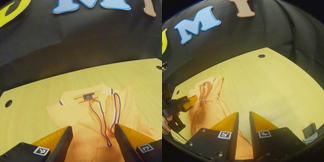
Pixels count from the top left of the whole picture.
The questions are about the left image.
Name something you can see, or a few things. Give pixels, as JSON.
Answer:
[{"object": "orange polo shirt", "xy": [91, 120]}, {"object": "tabletop", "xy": [8, 103]}]

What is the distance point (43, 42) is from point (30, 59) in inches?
4.77

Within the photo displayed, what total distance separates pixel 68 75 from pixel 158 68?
43.1 centimetres

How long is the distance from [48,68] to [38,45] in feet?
0.489

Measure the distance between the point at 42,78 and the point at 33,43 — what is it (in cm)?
22.2

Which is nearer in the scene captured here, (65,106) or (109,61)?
(65,106)

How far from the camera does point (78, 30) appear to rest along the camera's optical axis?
0.374 m

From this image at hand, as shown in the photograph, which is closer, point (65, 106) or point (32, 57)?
point (65, 106)

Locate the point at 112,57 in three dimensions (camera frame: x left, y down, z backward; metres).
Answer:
(-0.163, -0.143, -0.448)

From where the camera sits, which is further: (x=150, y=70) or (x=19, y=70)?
(x=19, y=70)

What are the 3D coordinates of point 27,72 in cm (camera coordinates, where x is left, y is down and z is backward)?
(30.0, -5.8, -44.0)

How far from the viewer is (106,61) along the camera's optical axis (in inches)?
18.23

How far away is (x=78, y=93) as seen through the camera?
0.313 m

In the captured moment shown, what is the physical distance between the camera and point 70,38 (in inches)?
15.54

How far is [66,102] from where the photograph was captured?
11.42 inches

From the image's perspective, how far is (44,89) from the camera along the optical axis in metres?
0.384

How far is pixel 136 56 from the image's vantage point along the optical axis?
0.404 meters

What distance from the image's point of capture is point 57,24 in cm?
34.3
